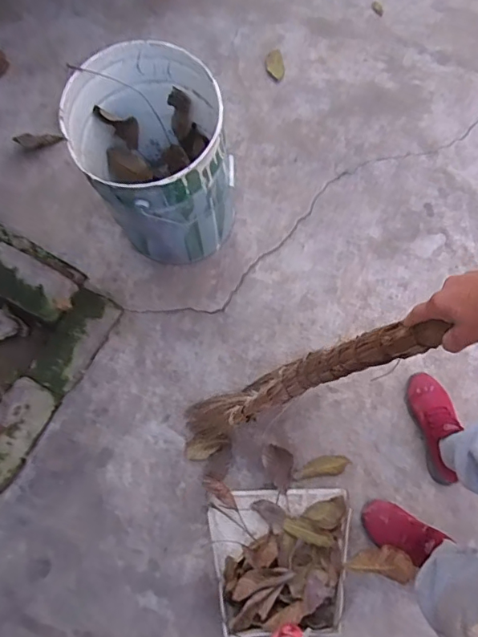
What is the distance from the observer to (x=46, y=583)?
3.285 ft

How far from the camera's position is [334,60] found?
1279 mm

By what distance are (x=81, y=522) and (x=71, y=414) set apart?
8.52 inches

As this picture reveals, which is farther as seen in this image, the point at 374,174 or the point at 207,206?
the point at 374,174

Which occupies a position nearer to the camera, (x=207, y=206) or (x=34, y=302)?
(x=207, y=206)

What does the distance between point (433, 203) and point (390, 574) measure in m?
0.821

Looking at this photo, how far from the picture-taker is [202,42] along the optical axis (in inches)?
50.37

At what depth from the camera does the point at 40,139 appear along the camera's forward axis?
3.932ft

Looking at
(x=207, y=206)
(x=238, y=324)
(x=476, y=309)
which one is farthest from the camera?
(x=238, y=324)

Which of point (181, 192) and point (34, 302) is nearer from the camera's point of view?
point (181, 192)

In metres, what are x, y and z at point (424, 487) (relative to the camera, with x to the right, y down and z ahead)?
(0.395, 0.358, 1.023)

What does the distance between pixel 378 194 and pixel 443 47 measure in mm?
486

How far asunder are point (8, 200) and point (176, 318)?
0.500 metres

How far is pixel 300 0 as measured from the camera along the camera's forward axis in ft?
4.343

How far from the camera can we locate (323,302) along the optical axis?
111.2cm

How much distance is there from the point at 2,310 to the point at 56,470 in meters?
0.383

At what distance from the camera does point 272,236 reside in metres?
1.159

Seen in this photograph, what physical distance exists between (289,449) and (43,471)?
50.5cm

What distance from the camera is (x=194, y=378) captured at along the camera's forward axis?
1.095 meters

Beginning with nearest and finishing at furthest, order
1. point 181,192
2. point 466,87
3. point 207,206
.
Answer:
point 181,192 < point 207,206 < point 466,87

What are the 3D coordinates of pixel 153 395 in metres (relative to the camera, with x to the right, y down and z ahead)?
(-0.182, 0.166, 1.088)

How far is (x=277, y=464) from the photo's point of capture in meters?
1.017

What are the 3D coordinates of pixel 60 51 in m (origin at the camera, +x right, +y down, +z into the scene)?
(-0.453, -0.683, 1.310)
